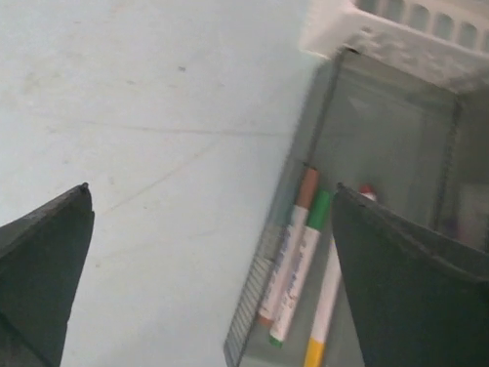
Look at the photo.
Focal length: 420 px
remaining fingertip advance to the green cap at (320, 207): 0.085 m
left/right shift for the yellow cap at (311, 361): 0.075 m to the right
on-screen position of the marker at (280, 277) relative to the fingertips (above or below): below
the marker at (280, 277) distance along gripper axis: 0.042 m
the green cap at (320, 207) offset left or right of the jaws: 0.082 m to the right
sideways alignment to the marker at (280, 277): 0.050 m to the right
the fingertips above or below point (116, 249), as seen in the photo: above
